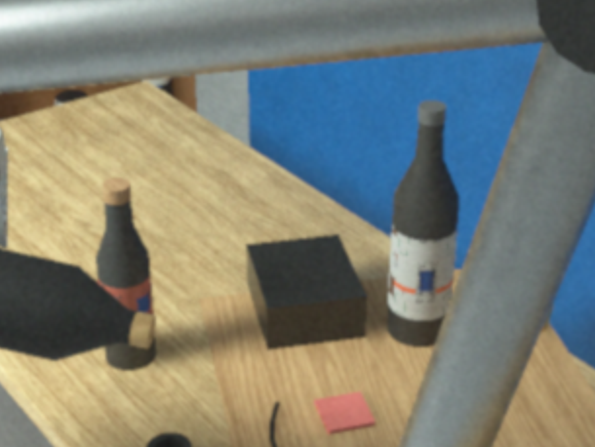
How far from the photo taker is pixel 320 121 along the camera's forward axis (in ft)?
6.755

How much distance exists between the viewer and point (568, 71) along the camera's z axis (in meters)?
0.699

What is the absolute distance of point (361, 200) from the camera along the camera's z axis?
2.031 metres

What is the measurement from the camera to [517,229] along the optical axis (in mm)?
765

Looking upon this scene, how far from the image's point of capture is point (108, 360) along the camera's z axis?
136.1cm

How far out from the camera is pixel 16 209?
1.670m

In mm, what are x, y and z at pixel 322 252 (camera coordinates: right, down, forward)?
(32, 37, 1457)

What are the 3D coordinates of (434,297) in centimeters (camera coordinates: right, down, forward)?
(16.0, 8.7, 135.6)

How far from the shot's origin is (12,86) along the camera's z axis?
2.539ft

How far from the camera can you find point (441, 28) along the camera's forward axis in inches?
27.29

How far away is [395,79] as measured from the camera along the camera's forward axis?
6.071 ft
